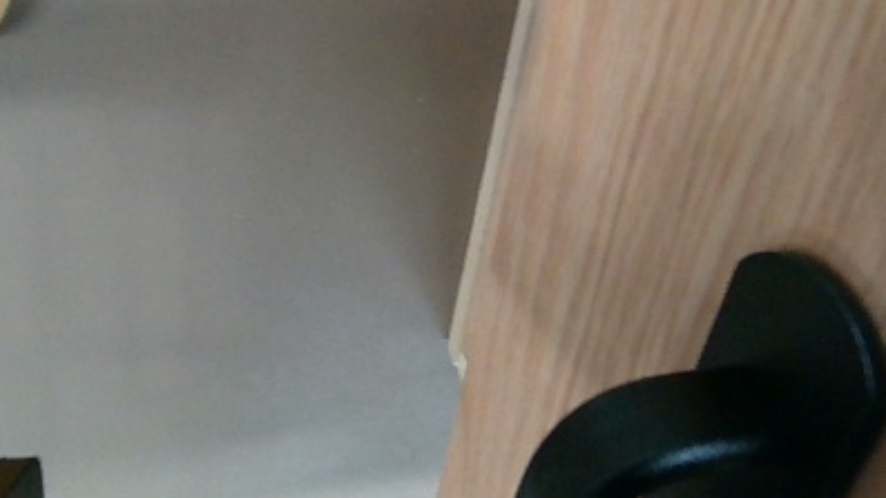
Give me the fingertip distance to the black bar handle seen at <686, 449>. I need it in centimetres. Approx. 7.2cm
